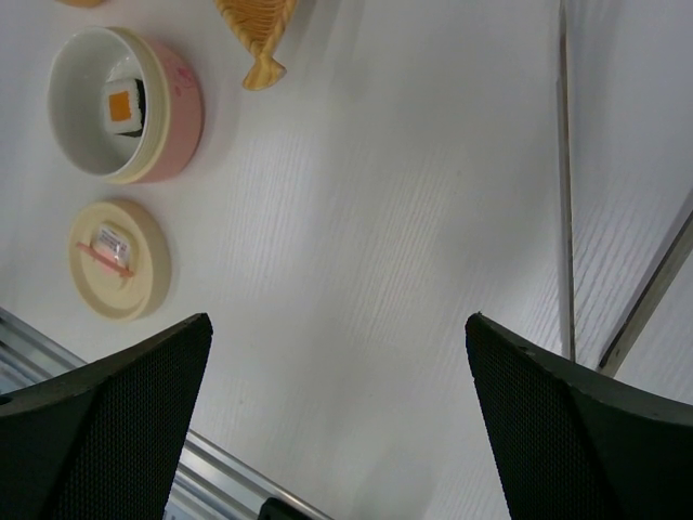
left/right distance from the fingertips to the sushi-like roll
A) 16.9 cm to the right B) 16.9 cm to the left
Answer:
B)
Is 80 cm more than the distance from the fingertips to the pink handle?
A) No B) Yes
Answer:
B)
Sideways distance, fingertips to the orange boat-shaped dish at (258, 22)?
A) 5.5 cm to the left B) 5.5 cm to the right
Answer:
A)
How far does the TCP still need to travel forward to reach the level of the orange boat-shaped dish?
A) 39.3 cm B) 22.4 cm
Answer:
B)
